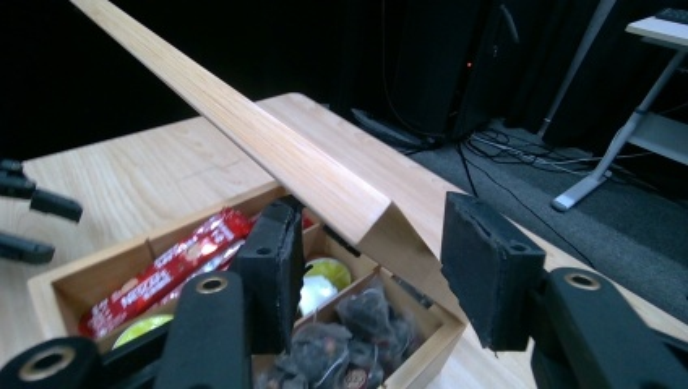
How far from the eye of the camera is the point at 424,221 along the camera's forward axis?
0.452 meters

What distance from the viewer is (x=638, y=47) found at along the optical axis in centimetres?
158.8

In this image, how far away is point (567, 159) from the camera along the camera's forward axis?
1.874 m

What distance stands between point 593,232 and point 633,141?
0.478 m

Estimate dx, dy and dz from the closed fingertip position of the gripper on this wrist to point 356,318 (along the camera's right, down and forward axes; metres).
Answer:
(0.000, 0.084, 0.143)

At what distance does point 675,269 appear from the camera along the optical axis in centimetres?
133.4

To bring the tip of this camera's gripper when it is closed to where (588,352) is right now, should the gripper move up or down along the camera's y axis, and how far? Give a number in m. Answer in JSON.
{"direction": "down", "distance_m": 0.016}

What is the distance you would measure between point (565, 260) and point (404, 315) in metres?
0.258

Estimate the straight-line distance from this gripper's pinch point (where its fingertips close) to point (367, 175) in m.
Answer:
0.407

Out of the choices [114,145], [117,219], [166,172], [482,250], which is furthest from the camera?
[114,145]

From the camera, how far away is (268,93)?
1.398 metres

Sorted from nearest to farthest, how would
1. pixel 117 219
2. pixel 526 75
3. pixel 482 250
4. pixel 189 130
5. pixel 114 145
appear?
1. pixel 482 250
2. pixel 117 219
3. pixel 114 145
4. pixel 189 130
5. pixel 526 75

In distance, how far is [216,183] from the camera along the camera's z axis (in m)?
0.473

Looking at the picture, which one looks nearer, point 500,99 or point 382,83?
point 382,83

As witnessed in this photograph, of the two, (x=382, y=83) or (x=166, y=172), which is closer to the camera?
(x=166, y=172)

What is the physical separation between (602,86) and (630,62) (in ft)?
0.458

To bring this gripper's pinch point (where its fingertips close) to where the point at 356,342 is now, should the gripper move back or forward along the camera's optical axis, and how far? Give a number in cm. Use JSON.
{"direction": "forward", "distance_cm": 14.1}

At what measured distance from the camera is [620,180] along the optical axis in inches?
70.27

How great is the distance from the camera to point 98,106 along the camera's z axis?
1.010m

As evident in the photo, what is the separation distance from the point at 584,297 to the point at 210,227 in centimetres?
29.6

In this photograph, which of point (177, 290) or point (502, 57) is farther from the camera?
point (502, 57)

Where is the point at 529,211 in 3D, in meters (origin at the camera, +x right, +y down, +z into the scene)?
(0.811, 0.075, 1.529)

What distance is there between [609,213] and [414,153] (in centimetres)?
91.1

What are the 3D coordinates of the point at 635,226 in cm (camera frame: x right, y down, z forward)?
(126.6, 13.8, 151.8)

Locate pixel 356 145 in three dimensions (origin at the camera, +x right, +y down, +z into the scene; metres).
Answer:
(0.021, -0.081, 0.580)

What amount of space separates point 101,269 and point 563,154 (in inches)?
86.23

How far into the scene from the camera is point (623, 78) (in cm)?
169.1
